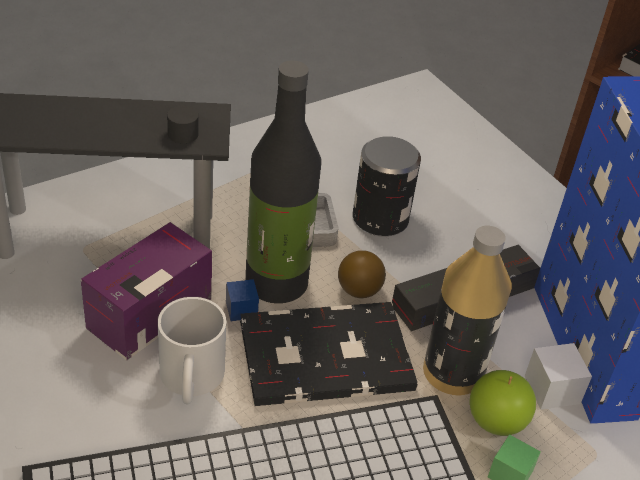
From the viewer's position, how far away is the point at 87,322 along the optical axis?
111.3cm

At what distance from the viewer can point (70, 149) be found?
3.564 ft

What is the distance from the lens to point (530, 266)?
1.208m

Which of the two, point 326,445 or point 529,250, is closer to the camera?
point 326,445

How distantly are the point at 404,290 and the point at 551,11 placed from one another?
253.7 cm

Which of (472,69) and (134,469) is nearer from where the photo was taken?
(134,469)

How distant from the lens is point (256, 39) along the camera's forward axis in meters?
3.154

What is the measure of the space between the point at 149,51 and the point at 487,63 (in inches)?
41.58

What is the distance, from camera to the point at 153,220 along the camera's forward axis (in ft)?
4.149

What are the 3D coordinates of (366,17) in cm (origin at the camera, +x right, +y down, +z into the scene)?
(15.4, -73.6, 331.1)

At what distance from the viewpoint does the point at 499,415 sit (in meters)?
1.024

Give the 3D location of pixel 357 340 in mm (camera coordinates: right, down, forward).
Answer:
(42, 113, 1128)

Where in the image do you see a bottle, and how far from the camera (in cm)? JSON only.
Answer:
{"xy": [283, 195], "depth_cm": 106.4}

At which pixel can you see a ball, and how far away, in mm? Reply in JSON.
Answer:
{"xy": [361, 274], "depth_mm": 1157}

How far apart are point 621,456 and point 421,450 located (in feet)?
0.718

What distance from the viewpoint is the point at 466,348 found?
1.047m

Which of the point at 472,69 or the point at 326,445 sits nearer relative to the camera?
the point at 326,445

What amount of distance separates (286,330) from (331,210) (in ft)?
0.679

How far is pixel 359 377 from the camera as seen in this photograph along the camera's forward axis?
3.573 feet
